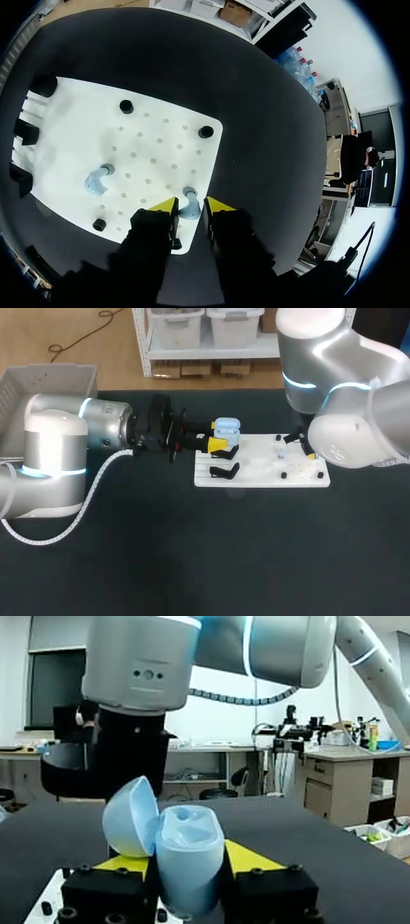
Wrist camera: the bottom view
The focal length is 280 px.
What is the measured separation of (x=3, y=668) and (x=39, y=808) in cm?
287.1

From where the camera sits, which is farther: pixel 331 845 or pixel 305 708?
pixel 305 708

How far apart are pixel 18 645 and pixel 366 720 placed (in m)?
4.344

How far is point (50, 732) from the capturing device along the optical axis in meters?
2.780

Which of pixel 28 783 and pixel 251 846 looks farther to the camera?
pixel 28 783

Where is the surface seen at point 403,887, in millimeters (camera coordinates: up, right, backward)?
(-157, 252, -272)

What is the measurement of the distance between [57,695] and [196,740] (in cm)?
167.8

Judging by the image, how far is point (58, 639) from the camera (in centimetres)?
265.2

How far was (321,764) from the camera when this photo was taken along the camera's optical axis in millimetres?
1861

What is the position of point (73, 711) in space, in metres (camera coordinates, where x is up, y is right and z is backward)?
(0.562, -1.329, -2.597)

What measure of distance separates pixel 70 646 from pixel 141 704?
124.54 inches

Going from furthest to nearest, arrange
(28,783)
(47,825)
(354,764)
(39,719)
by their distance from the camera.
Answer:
(39,719) → (28,783) → (354,764) → (47,825)

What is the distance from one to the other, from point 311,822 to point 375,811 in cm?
185.9

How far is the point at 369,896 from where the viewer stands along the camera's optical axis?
274 mm

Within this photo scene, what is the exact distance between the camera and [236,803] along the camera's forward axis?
71.1 centimetres

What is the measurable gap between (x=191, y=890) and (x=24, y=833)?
19.04 inches

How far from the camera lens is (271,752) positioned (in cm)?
259.7

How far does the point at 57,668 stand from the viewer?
9.123ft

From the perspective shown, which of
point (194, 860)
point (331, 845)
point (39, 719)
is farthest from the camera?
point (39, 719)

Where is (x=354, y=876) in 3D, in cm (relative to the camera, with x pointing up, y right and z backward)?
(-14.8, 20.0, -32.5)

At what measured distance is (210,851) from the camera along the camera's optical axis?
0.100 meters

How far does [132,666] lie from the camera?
19.0 cm

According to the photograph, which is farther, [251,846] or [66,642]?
[66,642]
